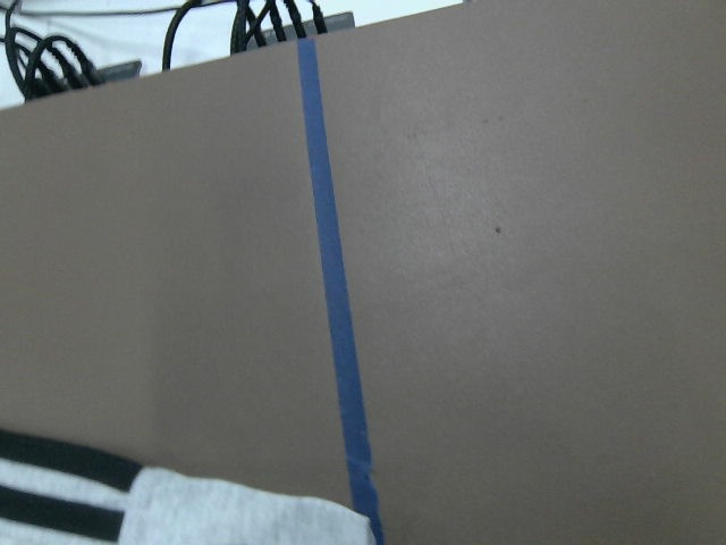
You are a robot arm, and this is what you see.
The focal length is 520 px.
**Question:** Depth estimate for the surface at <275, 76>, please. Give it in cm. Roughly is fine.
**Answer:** 29 centimeters

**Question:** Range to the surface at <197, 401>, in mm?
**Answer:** 227 millimeters

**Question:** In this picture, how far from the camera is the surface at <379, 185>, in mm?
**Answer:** 256 millimeters

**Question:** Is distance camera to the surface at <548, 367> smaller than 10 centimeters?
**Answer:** no

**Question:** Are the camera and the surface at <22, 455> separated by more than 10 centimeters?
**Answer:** yes

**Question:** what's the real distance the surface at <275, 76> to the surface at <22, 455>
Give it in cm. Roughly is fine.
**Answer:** 22 centimeters

